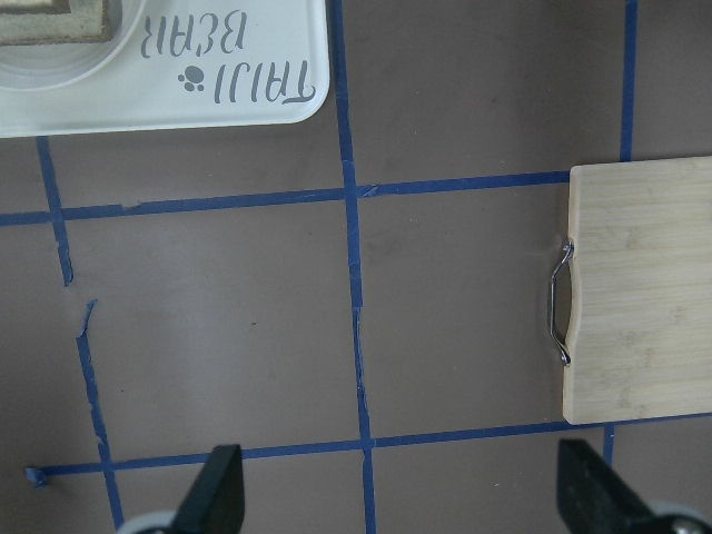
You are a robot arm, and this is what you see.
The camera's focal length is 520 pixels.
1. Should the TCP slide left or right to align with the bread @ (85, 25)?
left
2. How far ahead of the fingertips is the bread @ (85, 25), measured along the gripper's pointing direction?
23.2 cm
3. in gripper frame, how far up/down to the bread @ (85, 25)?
up 20.7 cm
